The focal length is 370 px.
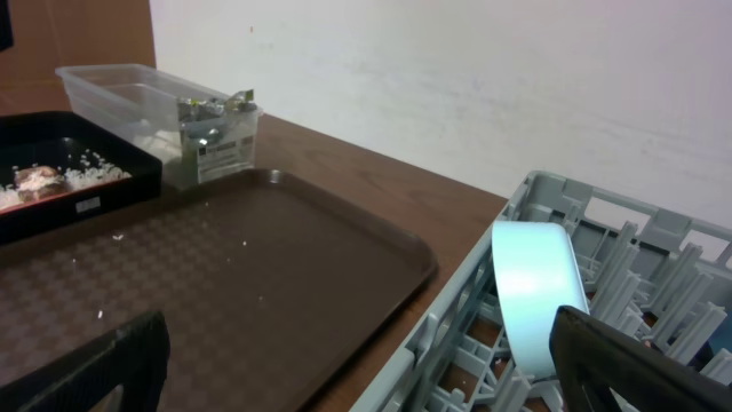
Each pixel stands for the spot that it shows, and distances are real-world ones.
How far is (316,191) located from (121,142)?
0.264m

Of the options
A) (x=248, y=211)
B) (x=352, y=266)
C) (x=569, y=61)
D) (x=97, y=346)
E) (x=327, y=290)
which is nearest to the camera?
(x=97, y=346)

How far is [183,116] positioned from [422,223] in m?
0.330

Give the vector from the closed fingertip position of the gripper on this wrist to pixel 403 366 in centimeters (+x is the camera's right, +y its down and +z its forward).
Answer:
(2.0, 4.4, 8.5)

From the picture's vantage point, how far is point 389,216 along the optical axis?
19.84 inches

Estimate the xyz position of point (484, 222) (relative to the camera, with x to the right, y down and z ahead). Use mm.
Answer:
(173, 26, 528)

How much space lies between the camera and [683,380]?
0.061m

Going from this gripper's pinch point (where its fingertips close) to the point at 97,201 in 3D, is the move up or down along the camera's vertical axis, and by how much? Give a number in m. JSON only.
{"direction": "up", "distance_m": 0.037}

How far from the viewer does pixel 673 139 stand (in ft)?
1.545

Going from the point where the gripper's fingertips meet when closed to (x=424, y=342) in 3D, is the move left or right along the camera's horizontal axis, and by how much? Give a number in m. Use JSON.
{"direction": "right", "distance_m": 0.036}

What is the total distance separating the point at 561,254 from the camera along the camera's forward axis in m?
0.238

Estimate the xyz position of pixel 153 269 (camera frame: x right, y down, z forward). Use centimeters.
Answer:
(-19.6, 6.2, 34.7)

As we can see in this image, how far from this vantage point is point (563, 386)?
8.8 cm

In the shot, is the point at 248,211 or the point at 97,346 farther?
the point at 248,211

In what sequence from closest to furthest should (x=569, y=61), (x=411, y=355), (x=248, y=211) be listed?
(x=411, y=355), (x=248, y=211), (x=569, y=61)

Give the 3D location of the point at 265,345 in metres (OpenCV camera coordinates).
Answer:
(-0.076, 0.111, 0.292)

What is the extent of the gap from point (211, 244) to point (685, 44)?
59.3 cm

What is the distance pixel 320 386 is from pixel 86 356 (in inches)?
8.94

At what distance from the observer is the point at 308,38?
70.0 cm

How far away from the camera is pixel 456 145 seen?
2.037 ft

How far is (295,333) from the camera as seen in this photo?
30.7cm

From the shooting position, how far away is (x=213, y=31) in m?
0.824

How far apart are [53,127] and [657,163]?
0.855 metres

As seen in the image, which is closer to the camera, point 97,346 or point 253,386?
point 97,346

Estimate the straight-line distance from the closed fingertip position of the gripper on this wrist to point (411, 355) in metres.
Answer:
0.102

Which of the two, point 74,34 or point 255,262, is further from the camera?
point 74,34

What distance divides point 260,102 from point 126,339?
805 mm
